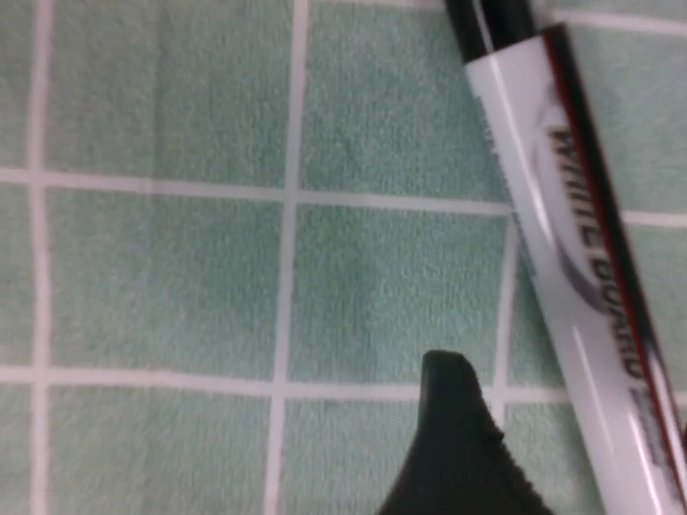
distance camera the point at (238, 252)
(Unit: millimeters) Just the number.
133
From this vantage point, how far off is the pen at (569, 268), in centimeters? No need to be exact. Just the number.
13
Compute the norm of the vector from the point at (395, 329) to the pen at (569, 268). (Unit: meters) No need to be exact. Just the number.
0.04
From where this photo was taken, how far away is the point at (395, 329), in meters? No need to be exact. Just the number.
0.14
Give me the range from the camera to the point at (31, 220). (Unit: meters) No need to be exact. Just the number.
0.13
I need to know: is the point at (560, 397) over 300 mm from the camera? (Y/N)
N
